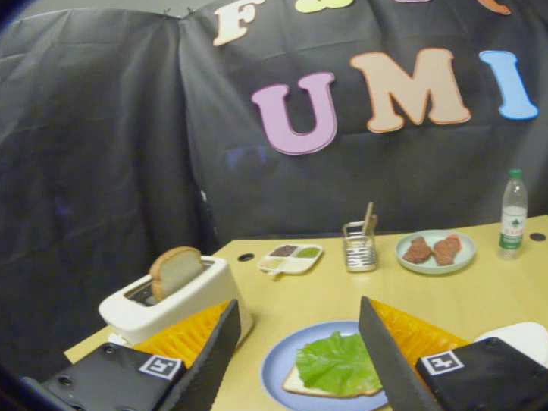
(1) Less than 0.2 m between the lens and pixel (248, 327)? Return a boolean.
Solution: false
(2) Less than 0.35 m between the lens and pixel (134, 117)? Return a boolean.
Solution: false
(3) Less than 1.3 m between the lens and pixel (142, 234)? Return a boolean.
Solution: true
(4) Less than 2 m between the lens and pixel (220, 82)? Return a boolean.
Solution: true
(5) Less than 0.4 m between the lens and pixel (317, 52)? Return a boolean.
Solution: false
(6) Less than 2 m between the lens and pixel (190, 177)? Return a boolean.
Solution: true
